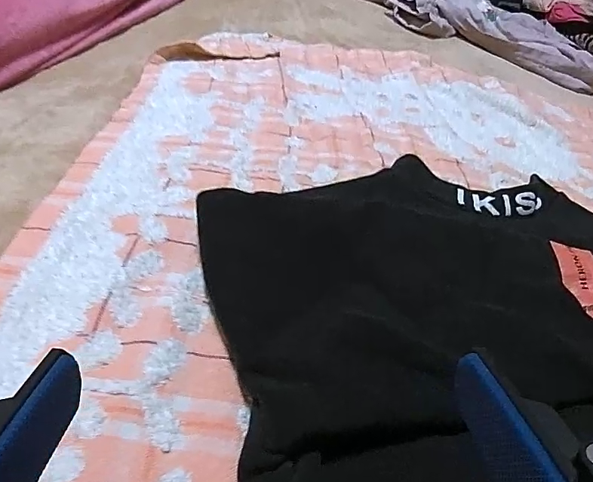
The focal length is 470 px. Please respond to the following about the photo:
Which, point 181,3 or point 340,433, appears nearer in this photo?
point 340,433

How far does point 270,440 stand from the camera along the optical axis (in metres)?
0.17

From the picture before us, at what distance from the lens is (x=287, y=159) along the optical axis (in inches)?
13.94

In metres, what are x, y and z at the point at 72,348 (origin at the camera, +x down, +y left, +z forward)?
(0.052, 0.105, 0.198)

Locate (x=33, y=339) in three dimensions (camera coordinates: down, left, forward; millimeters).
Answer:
(49, 127, 196)

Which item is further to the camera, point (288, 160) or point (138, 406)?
point (288, 160)

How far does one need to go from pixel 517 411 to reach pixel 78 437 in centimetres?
16.4

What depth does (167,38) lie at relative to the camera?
1.933 feet

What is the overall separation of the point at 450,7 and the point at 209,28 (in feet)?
1.78

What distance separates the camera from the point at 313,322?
0.22 meters

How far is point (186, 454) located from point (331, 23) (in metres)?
0.77

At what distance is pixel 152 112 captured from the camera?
387 millimetres

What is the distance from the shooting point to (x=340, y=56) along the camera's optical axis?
1.957 feet

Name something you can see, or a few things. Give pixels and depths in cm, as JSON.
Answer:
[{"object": "orange-and-white fleece blanket", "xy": [130, 216], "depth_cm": 27.6}]

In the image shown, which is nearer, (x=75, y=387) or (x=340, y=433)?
(x=75, y=387)

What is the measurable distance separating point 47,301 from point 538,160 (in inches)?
18.77

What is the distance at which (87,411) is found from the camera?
0.18 metres

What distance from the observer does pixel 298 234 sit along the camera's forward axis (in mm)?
256
